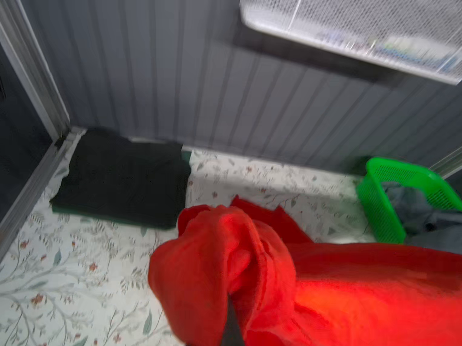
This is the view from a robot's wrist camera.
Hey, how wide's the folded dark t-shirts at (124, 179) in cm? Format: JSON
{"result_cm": 26.2}
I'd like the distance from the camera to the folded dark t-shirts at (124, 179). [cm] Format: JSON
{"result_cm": 45.9}
